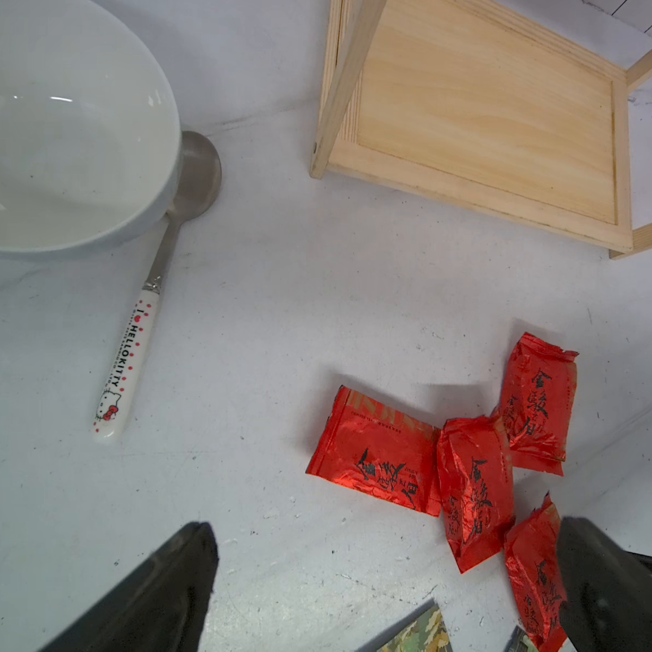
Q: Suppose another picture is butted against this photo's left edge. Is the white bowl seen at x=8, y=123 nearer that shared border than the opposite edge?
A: yes
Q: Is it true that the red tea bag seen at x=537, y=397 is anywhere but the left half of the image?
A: yes
